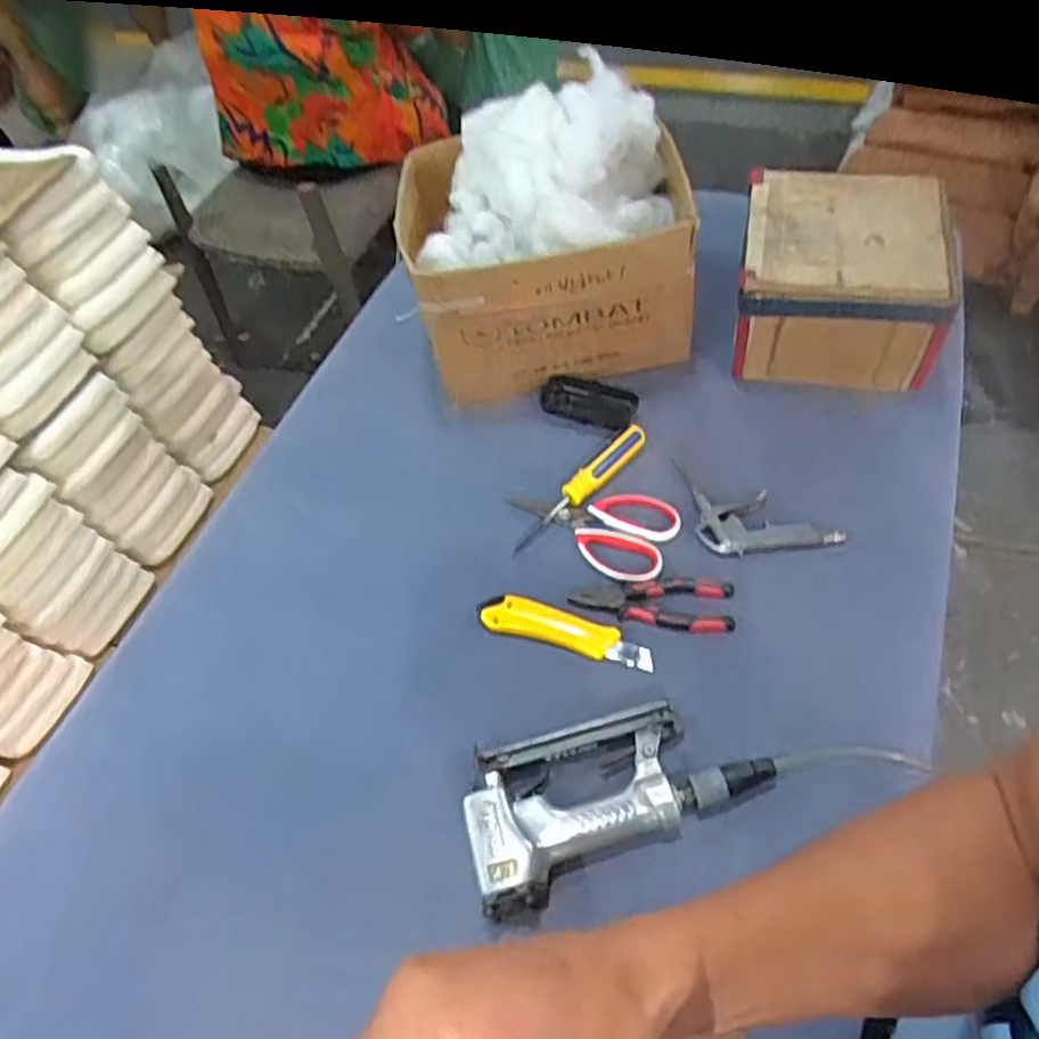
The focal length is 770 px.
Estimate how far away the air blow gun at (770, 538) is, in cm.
77.2
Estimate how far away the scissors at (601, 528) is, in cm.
79.6
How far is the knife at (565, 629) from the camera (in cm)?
73.4
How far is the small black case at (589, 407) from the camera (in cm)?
90.0
